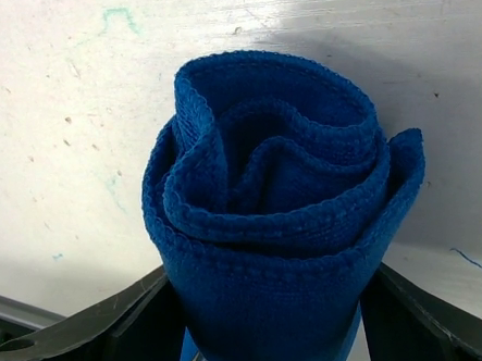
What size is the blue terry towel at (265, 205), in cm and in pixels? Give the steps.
Physical span ≈ 8.1 cm
Edges: (202, 352), (325, 67)
Apparent span = √((325 - 202)² + (352 - 67)²) = 310 px
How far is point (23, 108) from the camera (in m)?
0.198
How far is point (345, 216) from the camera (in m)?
0.086
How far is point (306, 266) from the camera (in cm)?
8.5
